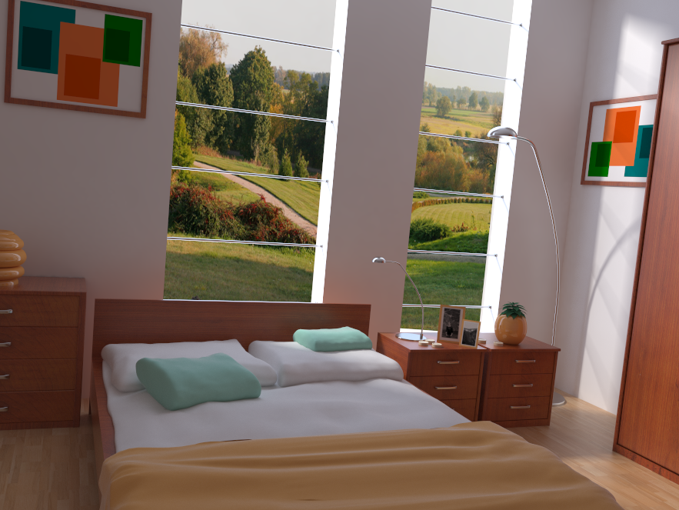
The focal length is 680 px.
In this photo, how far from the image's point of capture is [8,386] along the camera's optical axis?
9.68ft

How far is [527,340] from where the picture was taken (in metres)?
3.80

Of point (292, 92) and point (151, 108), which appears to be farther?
point (292, 92)

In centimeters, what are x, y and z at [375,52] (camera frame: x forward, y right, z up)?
(382, 20, 114)

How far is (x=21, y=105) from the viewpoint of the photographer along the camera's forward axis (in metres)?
3.20

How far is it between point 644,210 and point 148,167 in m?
2.45

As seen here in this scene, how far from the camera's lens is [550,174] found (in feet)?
14.3

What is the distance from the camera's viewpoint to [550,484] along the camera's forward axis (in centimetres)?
212

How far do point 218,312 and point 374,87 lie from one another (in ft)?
5.04

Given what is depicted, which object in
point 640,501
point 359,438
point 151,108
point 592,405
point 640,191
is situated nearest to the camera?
point 359,438

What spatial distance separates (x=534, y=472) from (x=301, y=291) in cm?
398

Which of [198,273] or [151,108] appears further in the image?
[198,273]

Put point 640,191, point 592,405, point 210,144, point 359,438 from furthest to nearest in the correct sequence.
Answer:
point 210,144
point 592,405
point 640,191
point 359,438

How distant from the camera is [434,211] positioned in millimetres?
6118

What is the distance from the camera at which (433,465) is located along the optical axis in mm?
2127

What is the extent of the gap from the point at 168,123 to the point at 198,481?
209 cm

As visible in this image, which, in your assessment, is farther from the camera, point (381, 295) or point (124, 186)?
point (381, 295)

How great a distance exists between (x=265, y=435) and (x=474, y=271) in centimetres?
413

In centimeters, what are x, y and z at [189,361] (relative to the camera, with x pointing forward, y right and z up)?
(271, -60, -43)

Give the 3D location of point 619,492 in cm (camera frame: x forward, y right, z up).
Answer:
(290, 118, -100)

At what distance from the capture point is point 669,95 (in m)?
3.18

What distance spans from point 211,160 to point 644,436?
383 cm

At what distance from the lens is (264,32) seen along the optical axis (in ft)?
18.6
